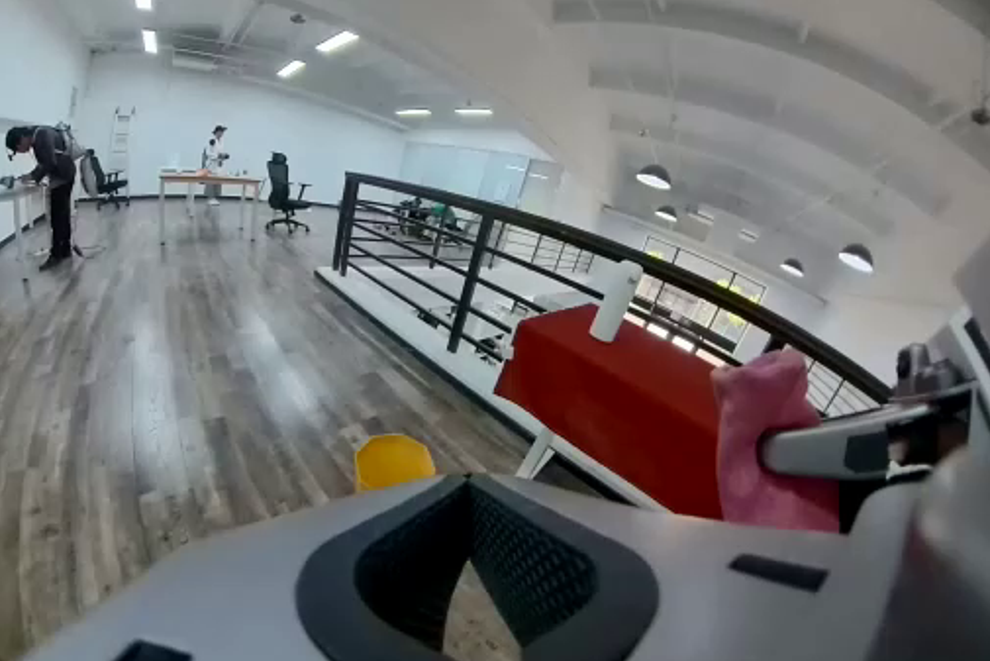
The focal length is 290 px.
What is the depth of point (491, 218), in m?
1.48
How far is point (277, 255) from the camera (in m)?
2.88
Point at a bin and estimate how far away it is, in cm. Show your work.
Location: (395, 461)
Edges: (354, 468), (429, 450)
Size in pixels = √((429 − 354)² + (468 − 450)²) = 77 px
Real size ≈ 23.1 cm
Distance from the camera = focal length × real size ÷ size in pixels = 290 × 23.1 ÷ 77 = 87.0 cm
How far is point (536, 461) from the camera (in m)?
1.00
